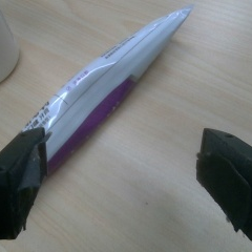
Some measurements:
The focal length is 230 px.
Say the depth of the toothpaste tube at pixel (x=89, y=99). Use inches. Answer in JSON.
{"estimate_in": 6.0}

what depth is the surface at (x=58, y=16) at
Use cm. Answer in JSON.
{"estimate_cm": 22.9}

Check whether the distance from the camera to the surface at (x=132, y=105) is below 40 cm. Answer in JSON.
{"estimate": true}

